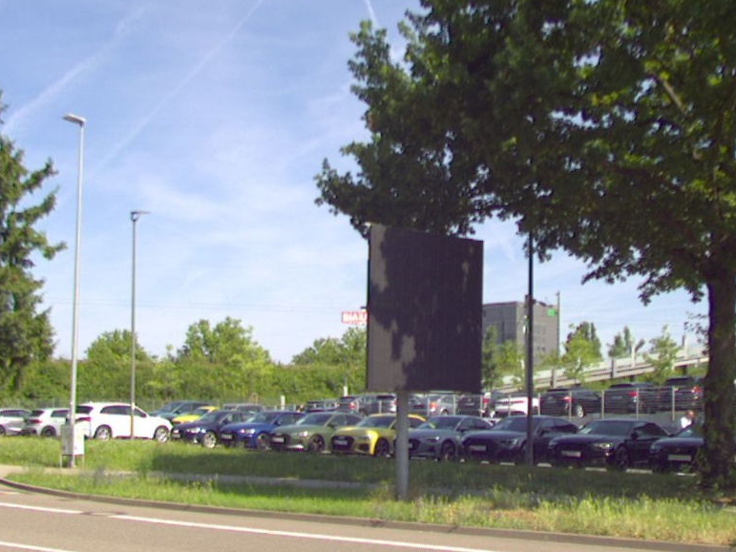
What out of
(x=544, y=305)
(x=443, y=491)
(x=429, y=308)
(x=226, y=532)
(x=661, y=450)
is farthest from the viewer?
(x=544, y=305)

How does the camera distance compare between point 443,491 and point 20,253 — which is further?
point 20,253

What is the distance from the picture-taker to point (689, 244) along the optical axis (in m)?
18.3

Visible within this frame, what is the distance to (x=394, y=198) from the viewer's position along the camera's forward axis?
18157 millimetres

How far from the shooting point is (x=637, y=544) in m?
12.1

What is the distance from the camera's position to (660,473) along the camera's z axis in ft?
64.8

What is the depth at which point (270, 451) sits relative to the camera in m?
27.9

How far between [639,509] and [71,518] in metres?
9.02

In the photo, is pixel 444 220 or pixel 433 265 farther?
pixel 444 220

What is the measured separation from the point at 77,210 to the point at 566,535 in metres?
20.2

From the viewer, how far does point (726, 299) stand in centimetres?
1844

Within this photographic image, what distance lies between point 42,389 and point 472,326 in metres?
68.6

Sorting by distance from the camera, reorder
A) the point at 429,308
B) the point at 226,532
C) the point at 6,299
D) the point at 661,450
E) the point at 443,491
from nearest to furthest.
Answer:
1. the point at 226,532
2. the point at 429,308
3. the point at 443,491
4. the point at 661,450
5. the point at 6,299

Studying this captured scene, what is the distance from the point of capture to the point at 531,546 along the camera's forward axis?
12.1 metres

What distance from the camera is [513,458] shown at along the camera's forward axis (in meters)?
22.8

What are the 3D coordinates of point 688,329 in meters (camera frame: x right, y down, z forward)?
(6.30, 1.05, 18.89)

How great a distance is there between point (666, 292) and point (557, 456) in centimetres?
648

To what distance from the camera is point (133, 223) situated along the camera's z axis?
115 ft

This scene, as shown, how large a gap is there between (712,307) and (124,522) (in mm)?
11621

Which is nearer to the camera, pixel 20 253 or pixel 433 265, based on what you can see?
pixel 433 265

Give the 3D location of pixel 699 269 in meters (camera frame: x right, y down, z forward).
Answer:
(6.38, -0.09, 18.68)

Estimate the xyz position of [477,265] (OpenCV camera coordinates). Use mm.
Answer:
(1949, -174, 17128)

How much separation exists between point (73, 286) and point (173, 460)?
577cm
